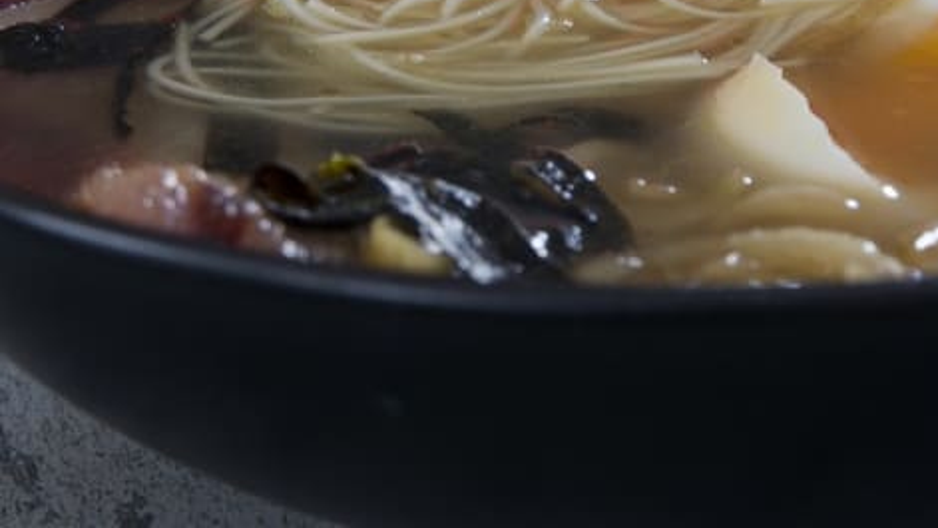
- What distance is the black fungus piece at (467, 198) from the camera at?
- Depth: 32.1 cm.
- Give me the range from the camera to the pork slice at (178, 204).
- Roughly 30.2 cm.
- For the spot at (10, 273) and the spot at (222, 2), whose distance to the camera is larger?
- The spot at (222, 2) sits farther back.
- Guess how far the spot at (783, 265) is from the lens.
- About 31.4 cm.
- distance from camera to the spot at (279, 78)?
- The depth is 37.4 cm.
